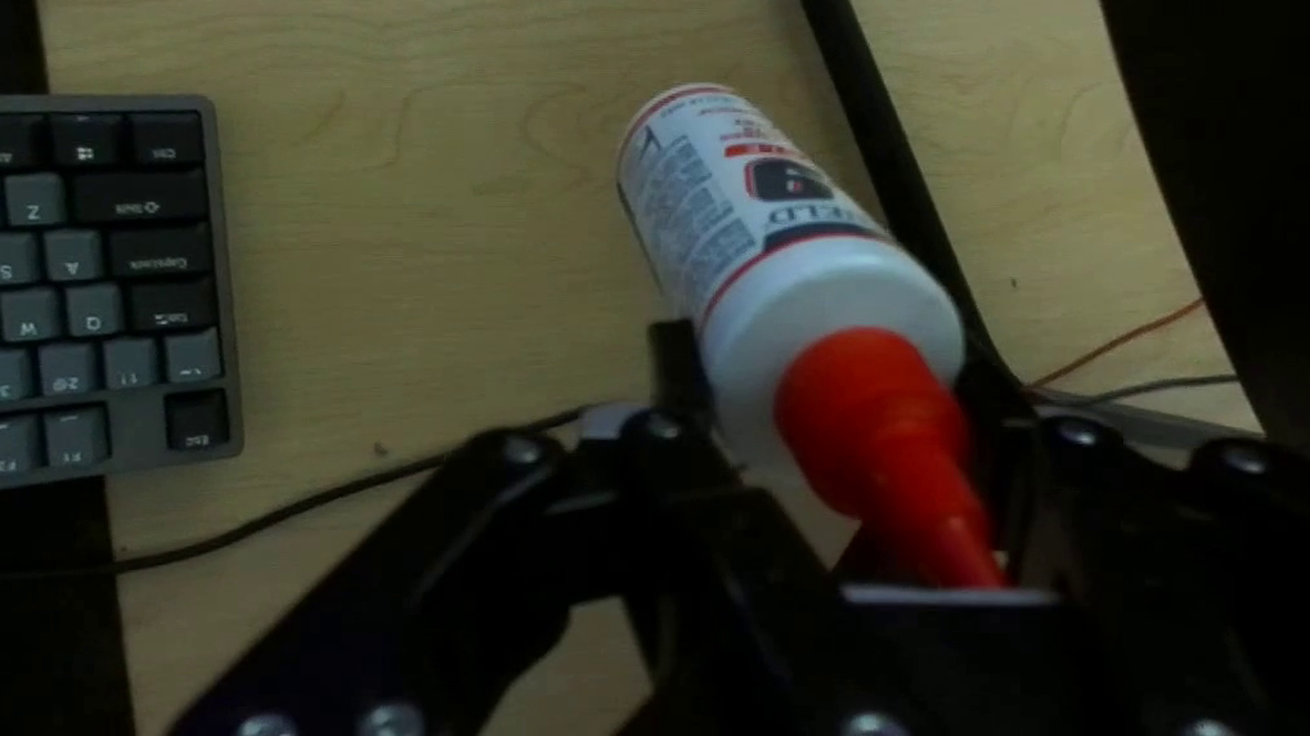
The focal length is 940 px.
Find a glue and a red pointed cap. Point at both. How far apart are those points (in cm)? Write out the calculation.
Glue: at (824, 315), depth ≈ 14.4 cm
Red pointed cap: at (870, 418), depth ≈ 13.3 cm
Offset across the image ≈ 1.5 cm
Depth offset = 14.4 - 13.3 = 1.1 cm
Total distance = √(offset across the image² + depth offset²) = √(1.5² + 1.1²) = 1.9 cm
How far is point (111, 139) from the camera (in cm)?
31.9
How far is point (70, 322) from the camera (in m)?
0.315
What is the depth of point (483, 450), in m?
0.118
